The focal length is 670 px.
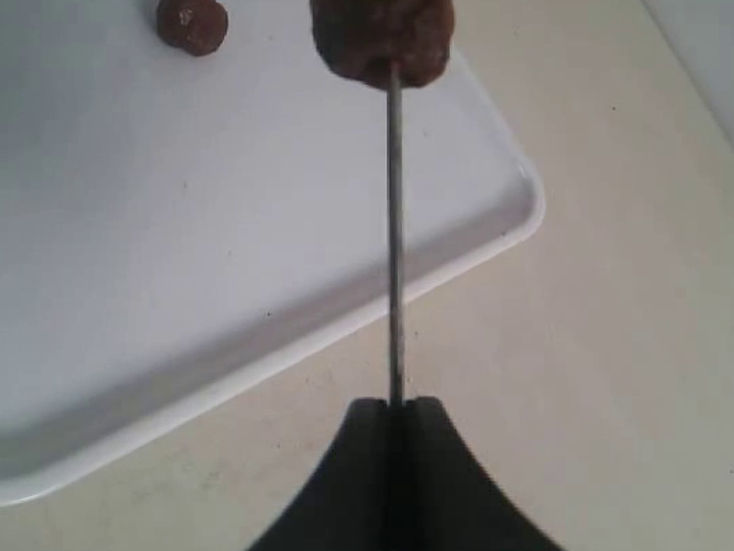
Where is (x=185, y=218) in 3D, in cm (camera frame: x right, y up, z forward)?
(-6.1, 1.9, 22.9)

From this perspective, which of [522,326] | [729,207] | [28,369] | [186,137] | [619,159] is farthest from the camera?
[729,207]

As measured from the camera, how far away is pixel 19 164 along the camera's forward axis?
21.1cm

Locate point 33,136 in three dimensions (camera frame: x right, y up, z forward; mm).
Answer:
(-105, 44, 216)

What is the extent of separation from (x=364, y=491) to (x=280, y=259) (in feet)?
0.526

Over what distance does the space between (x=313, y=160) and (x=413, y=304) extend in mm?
68

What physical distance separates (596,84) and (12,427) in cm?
33.1

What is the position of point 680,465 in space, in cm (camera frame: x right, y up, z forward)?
(13.5, -8.2, 29.1)

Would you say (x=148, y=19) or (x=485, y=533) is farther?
(x=148, y=19)

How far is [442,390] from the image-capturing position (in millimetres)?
251

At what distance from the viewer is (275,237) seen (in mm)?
242

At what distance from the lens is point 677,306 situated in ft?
1.090

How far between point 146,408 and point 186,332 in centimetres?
2.6

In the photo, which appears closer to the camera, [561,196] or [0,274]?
[0,274]

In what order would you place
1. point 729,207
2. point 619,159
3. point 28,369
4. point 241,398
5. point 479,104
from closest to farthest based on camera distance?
point 28,369
point 241,398
point 479,104
point 619,159
point 729,207

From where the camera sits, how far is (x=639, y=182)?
0.359 metres

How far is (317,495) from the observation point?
85 mm

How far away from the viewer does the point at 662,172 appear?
1.222 ft

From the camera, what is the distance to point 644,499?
0.275 meters

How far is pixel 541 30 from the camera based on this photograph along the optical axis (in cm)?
37.3

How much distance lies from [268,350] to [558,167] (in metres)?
0.187

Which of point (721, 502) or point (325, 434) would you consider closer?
point (325, 434)

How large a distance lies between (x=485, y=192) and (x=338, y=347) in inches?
4.30
